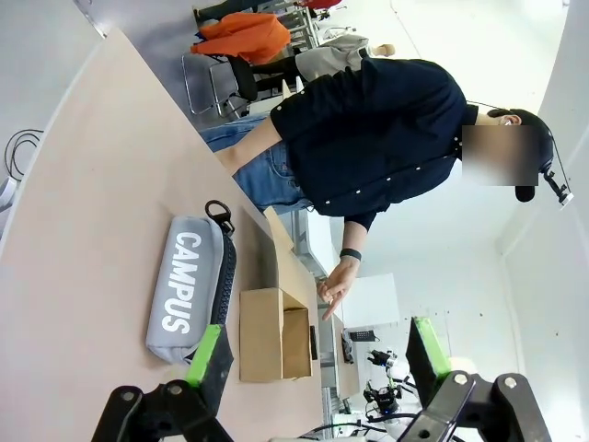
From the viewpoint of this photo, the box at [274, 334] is 61.5 cm away.
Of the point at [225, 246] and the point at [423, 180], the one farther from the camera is the point at [423, 180].
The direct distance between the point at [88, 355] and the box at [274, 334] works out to 38.2 cm.
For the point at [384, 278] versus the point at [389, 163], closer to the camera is the point at [389, 163].
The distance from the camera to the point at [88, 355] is 28.4 cm.
